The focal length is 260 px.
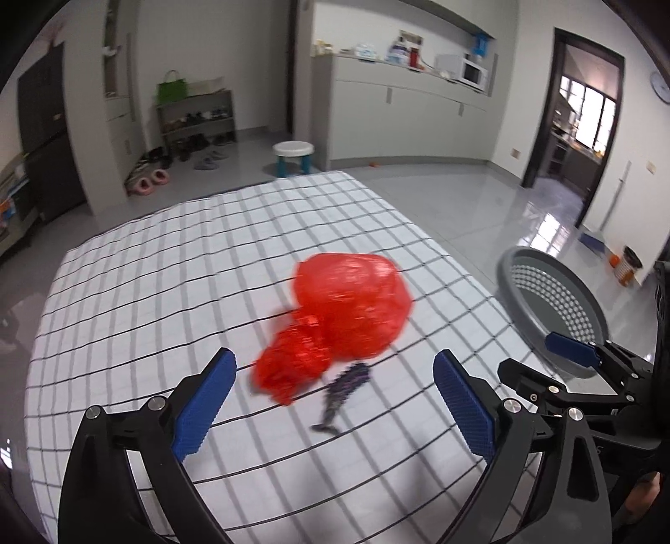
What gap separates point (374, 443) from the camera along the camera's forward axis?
0.593 feet

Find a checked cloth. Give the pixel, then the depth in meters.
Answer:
(167, 259), 0.320 meters

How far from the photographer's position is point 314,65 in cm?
127.0

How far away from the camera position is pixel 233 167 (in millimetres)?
1720

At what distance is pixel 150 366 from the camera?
20.6 centimetres

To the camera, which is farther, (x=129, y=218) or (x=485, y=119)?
(x=485, y=119)

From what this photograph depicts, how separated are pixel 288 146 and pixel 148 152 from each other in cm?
185.2

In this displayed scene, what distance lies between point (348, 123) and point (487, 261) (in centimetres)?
118.6

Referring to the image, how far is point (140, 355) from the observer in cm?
21.2

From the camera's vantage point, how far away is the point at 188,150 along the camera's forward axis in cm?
202.7

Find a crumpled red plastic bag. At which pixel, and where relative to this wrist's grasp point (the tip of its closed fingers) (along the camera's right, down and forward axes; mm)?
(343,318), offset (7, -5, 74)

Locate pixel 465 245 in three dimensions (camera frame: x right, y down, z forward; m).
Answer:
(0.654, -0.178, 1.164)

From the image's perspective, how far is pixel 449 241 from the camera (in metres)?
1.17

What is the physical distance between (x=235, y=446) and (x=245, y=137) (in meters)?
2.97

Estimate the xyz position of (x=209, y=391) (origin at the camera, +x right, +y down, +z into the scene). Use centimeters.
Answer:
(-4.7, 4.1, 8.0)

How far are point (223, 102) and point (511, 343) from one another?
2.95 m

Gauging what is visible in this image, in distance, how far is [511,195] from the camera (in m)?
1.82

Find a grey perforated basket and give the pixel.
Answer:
[557,309]

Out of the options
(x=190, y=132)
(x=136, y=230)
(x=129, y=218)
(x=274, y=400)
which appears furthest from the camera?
(x=190, y=132)

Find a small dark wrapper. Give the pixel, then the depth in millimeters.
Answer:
(342, 391), 204 millimeters

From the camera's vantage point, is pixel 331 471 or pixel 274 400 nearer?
pixel 331 471
